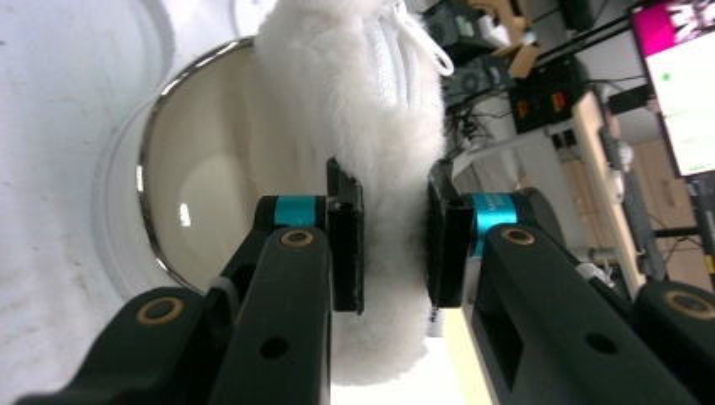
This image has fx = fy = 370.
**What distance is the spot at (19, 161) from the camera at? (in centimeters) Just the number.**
16

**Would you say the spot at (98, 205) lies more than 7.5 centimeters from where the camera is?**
yes

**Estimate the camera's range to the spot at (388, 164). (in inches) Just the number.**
4

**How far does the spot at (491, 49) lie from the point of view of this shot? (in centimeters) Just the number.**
153

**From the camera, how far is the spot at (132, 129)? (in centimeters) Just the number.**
18

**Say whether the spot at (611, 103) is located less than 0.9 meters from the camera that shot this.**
no

